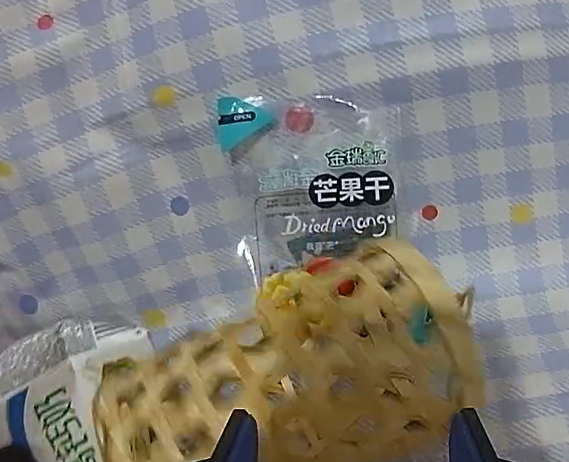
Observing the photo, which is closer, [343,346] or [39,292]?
[343,346]

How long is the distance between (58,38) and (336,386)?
0.240 meters

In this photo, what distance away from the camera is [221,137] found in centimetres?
26.4

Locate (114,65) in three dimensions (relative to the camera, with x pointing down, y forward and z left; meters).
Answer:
(-0.094, 0.255, 0.096)

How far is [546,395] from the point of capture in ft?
0.670

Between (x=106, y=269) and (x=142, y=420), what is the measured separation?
15.9cm

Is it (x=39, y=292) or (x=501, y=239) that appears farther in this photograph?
(x=39, y=292)

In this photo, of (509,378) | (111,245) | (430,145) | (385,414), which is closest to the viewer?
(385,414)

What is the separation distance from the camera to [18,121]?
0.255 metres

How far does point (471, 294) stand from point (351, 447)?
14.8cm

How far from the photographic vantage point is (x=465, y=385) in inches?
6.08

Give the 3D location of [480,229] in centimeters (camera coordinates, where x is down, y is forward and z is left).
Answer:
(-0.3, 27.3, -11.3)

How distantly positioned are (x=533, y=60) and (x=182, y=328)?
0.881ft

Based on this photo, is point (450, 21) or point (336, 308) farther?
point (450, 21)

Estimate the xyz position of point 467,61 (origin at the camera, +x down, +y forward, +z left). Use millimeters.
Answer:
(-91, 234, -91)

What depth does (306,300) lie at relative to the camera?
162 millimetres

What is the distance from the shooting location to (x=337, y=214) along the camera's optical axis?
0.253 meters

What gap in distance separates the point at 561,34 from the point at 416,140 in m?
0.102

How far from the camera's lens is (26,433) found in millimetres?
172

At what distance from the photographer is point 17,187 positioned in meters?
0.267

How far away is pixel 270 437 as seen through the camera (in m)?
0.150

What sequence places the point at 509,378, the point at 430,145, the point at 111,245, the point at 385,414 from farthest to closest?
the point at 111,245 → the point at 430,145 → the point at 509,378 → the point at 385,414

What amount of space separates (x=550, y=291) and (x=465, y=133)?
0.107 m
